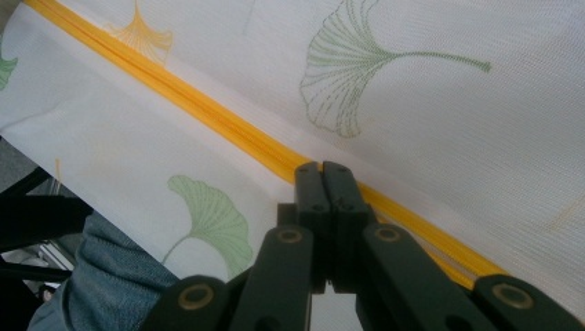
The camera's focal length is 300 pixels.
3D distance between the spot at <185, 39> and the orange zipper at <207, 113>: 4 centimetres
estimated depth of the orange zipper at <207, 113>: 15 centimetres
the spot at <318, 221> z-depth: 7 centimetres
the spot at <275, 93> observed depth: 13 centimetres
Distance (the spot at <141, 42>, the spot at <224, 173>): 9 centimetres
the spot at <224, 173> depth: 14 centimetres
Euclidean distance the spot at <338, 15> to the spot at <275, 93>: 4 centimetres
